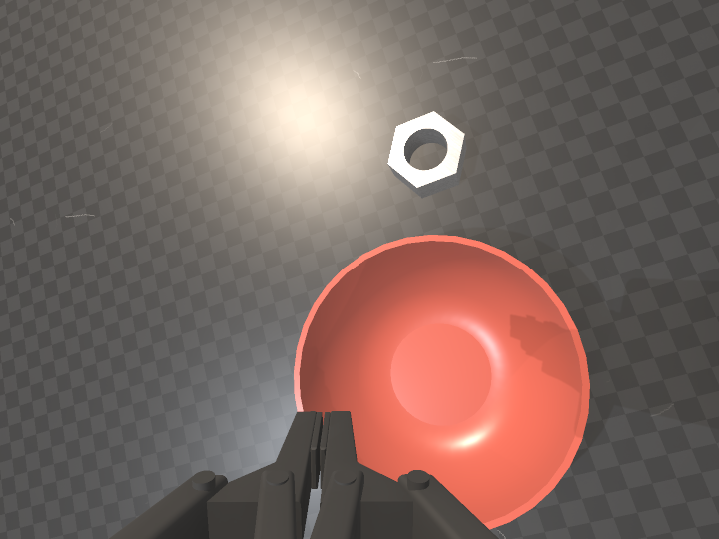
What's the as-the-crow-flies distance from the surface at <610, 460> to the surface at <141, 19> (cm)? Number only.
41.7
What's the as-the-crow-flies distance from the nut near <422, 136> to the bowl near <449, 370> (cm)? Number only.
13.3
What's the as-the-crow-flies distance from the surface at <415, 238> to the surface at <84, 496> (cm)? Number only.
27.1
